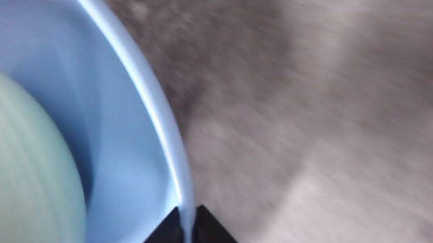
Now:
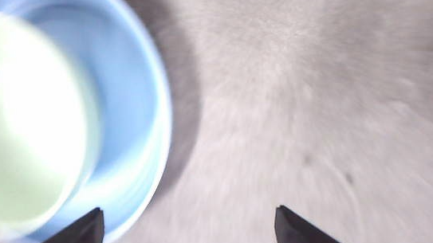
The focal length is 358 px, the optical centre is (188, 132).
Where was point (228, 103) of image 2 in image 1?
[290, 128]
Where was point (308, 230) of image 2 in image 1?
on the gripper
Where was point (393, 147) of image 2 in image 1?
out of view
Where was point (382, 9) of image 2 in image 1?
out of view
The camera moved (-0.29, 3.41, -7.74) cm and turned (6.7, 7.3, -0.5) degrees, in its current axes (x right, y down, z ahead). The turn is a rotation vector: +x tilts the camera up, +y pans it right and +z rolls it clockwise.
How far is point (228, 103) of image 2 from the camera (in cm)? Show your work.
In image 1: (290, 128)
Lens distortion: small
With the camera's turn undone = (290, 128) rotated by (-6.7, -7.3, 0.5) degrees = (242, 170)
Parallax in y = 170 - 103 = 67 px
Pixels from centre = 170 - 132 = 38 px
Depth = (focal length * move down - pixels from centre * move ahead) / parallax = (358 * 3.41 - 38 * (-7.74)) / 67 = (1220.78 - (-294.12)) / 67 = 1514.9 / 67 = 22.6 cm
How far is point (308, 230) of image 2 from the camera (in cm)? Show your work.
In image 1: it moves with the camera, so can't triangulate
Depth: about 10.1 cm
